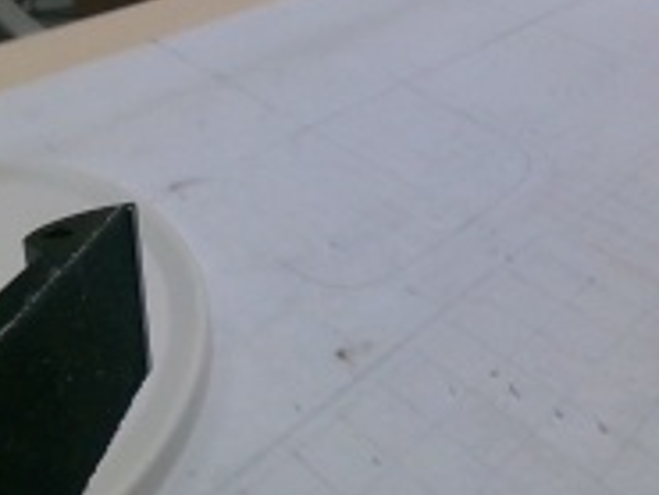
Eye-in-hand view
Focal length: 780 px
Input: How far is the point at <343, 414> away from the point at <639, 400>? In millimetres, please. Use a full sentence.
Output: As the crow flies, the point at <343, 414> to the point at <639, 400> is 100 mm.
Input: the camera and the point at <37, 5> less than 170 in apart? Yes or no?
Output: Yes.
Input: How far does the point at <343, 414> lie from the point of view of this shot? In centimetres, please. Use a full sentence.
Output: From the lens, the point at <343, 414> is about 25.0 cm away.
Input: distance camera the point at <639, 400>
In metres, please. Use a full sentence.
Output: Looking through the camera, the point at <639, 400> is about 0.258 m away.
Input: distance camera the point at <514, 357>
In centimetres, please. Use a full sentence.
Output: The point at <514, 357> appears at a camera distance of 27.1 cm.
